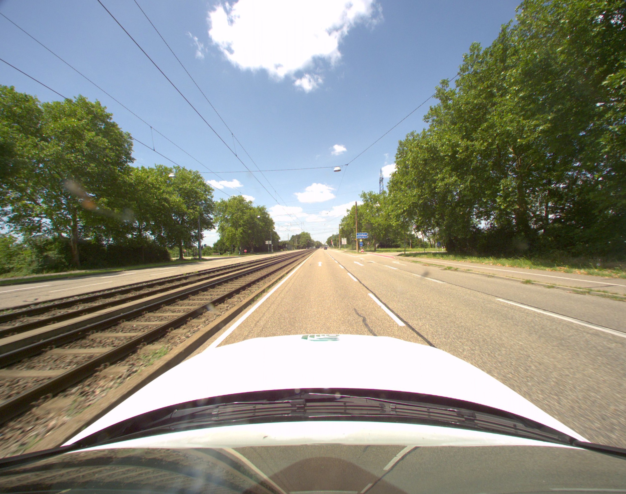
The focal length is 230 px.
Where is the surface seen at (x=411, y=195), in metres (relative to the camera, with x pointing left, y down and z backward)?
(-10.50, -5.55, -26.20)

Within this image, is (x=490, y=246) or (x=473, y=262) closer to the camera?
(x=473, y=262)

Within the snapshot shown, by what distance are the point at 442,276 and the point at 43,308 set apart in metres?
14.6

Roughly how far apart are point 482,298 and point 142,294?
1066cm

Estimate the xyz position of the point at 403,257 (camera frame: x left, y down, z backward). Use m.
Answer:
(-10.76, 1.44, -29.10)

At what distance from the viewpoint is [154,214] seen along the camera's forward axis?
36.5 m

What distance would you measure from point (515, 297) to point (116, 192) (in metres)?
33.8

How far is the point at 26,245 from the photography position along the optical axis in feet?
77.7

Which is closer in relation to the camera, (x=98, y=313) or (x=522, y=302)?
(x=98, y=313)

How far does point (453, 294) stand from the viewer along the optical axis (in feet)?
23.8

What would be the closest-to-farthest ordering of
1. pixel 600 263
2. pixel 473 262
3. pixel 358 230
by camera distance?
1. pixel 600 263
2. pixel 473 262
3. pixel 358 230

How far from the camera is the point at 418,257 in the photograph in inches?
1010

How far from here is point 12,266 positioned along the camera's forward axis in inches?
862

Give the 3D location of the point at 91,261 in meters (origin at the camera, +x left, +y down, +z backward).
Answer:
(26.99, 1.88, -28.04)

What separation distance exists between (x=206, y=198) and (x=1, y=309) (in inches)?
1835

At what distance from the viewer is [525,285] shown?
8.85 m

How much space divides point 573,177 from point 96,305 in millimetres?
27926

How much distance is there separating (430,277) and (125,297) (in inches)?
465

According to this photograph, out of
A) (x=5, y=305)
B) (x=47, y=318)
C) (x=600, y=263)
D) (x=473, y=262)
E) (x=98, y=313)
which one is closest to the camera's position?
(x=98, y=313)

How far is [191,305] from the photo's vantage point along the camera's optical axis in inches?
260

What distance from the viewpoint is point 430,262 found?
64.9ft

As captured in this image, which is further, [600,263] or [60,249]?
[60,249]

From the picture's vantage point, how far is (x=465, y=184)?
1767 centimetres
